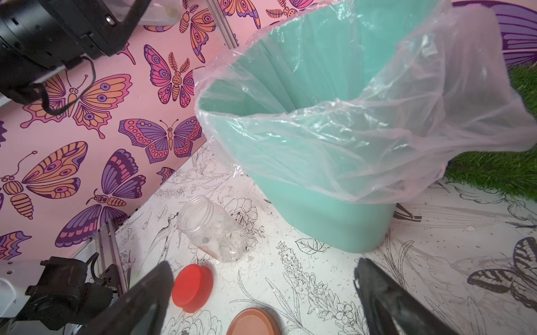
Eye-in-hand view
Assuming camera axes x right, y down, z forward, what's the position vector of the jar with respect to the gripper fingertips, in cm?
(-8.3, 4.4, 20.4)
